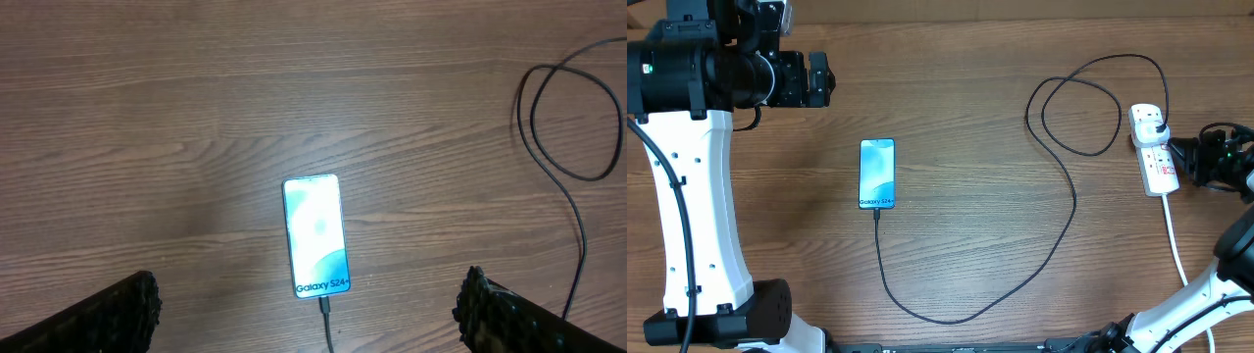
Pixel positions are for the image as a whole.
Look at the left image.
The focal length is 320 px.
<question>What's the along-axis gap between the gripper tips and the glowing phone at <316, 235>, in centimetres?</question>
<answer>I'd say 27.7 cm.</answer>
